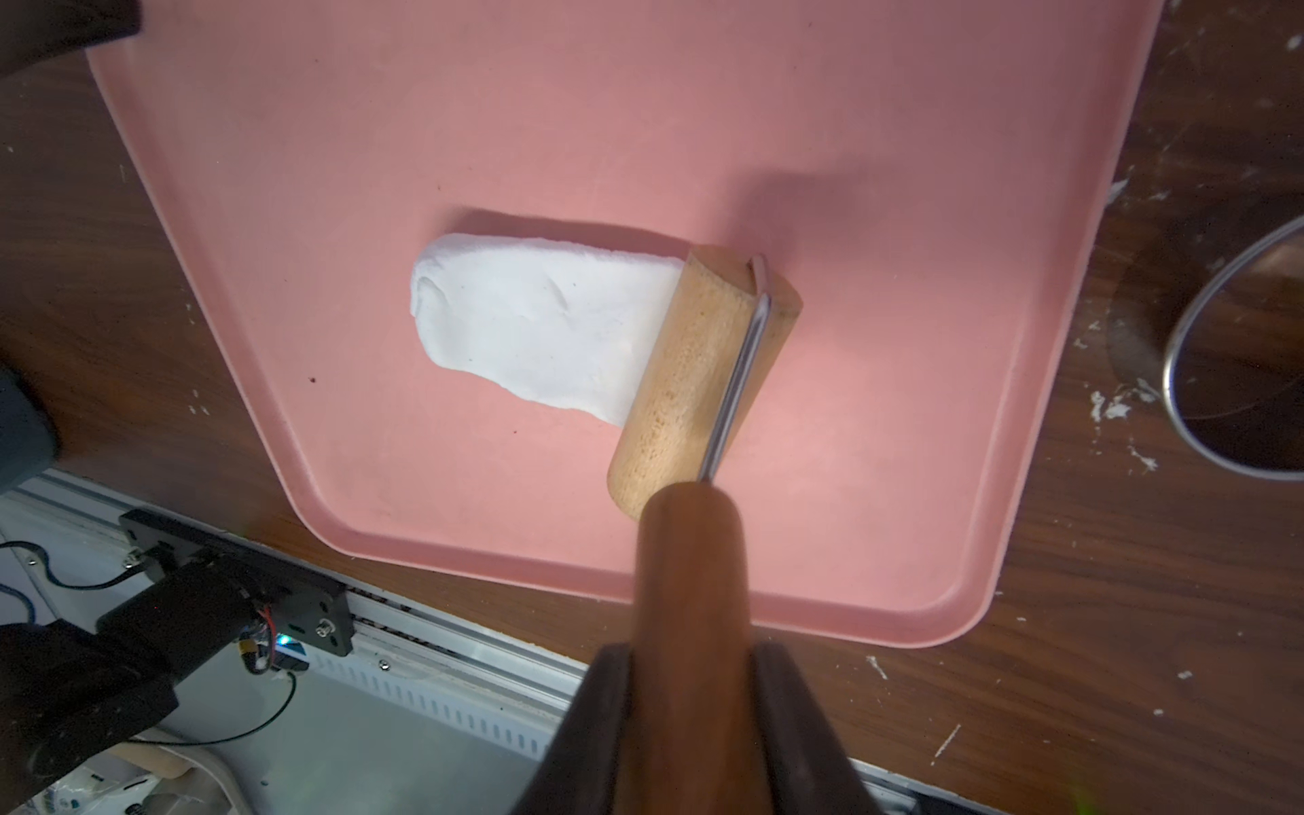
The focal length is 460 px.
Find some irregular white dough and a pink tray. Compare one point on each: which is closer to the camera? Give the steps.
Irregular white dough: pixel (540, 315), depth ≈ 17.1 cm
Pink tray: pixel (885, 142), depth ≈ 13.3 cm
Comparison: 13.3 < 17.1
Answer: pink tray
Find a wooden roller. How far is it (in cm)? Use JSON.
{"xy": [713, 303], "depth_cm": 12.2}
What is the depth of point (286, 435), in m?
0.236
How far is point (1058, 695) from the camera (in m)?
0.214
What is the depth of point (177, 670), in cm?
31.2
